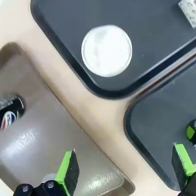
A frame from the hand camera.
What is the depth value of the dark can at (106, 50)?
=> I'd estimate 11.0 inches.
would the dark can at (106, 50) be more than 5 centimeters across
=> yes
